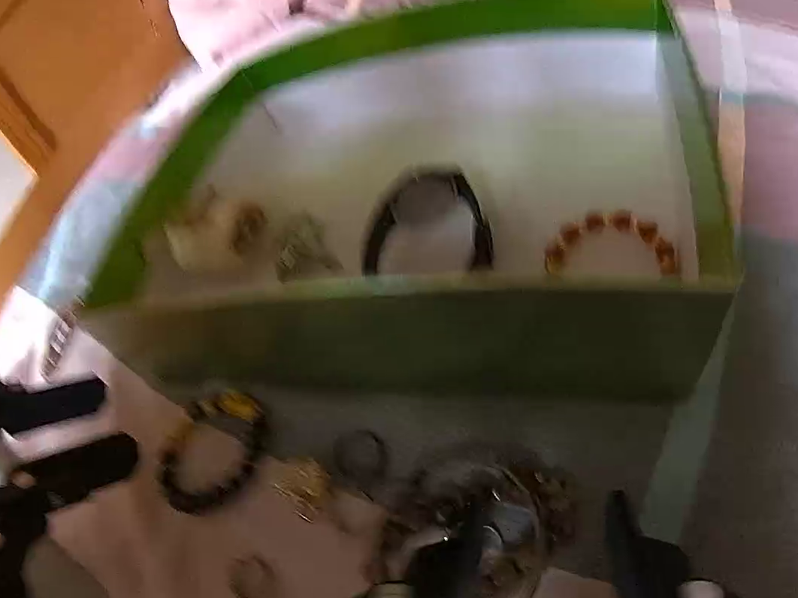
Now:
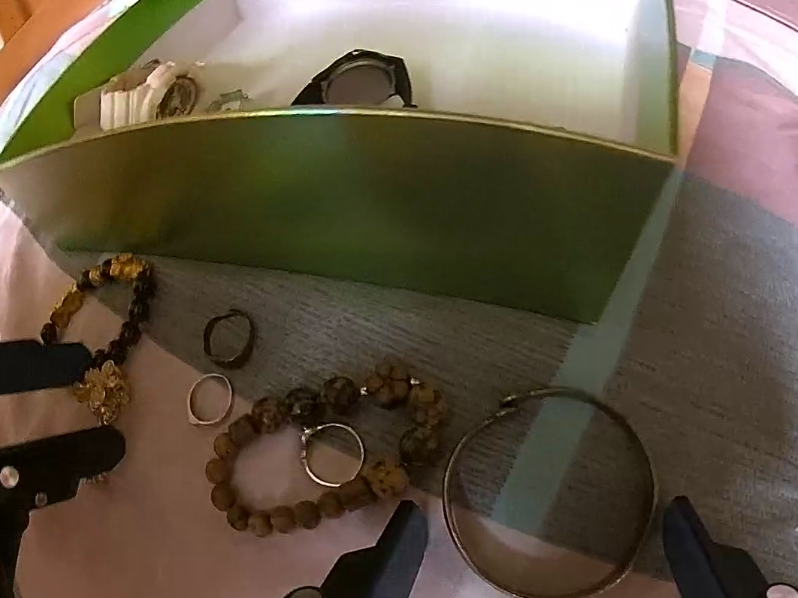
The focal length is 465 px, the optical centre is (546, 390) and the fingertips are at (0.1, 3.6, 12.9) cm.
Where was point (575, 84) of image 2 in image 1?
[621, 158]
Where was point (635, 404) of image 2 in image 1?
[731, 466]
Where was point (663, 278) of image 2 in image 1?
[739, 345]
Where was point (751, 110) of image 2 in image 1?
[787, 145]
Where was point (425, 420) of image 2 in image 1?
[557, 510]
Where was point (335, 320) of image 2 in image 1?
[456, 433]
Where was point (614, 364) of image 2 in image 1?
[709, 434]
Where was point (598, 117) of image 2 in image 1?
[653, 189]
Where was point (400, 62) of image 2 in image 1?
[458, 176]
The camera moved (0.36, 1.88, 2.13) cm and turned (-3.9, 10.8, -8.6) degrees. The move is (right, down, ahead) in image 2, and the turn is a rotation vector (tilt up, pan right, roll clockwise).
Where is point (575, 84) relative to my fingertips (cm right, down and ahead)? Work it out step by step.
Same point in image 1: (621, 158)
Lens distortion: too large to triangulate
Depth ~ 18.3 cm
Right of the camera ~ 1.3 cm
Down from the camera ~ -14.3 cm
From the fingertips = (right, down, depth) - fingertips = (1.3, -14.3, 18.3) - (0.1, 3.6, 12.9) = (1.2, -17.9, 5.4) cm
Between the fingers? no
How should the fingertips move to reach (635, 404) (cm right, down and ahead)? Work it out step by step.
Same point in image 1: (731, 466)
Lens distortion: too large to triangulate
Depth ~ 13.8 cm
Right of the camera = (x - centre x) * depth / focal length = (635 - 546) * 13.8 / 465 = 2.6 cm
Down from the camera = (y - centre y) * depth / focal length = (404 - 390) * 13.8 / 465 = 0.4 cm
From the fingertips = (right, down, depth) - fingertips = (2.6, 0.4, 13.8) - (0.1, 3.6, 12.9) = (2.5, -3.2, 0.9) cm
Between the fingers? no
